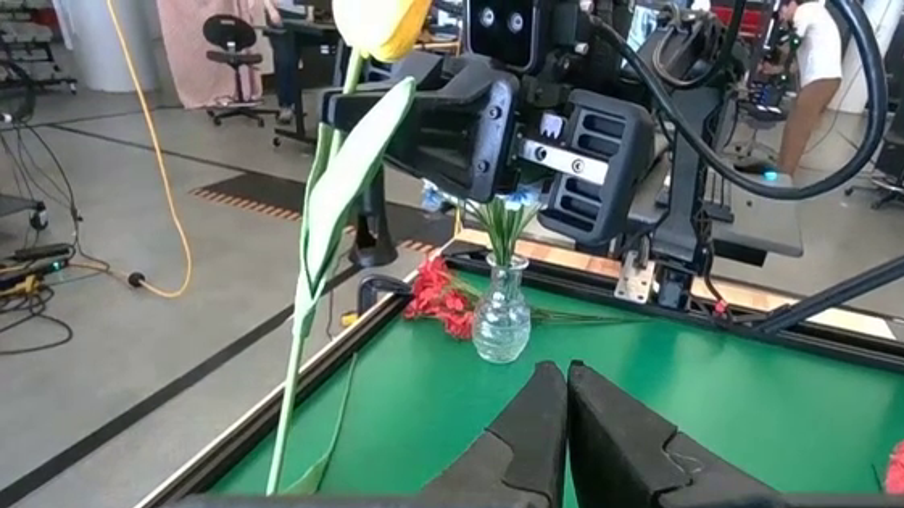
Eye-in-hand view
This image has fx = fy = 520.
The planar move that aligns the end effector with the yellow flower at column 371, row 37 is 6 cm to the left and 8 cm up.
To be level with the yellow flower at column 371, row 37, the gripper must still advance 11 cm.
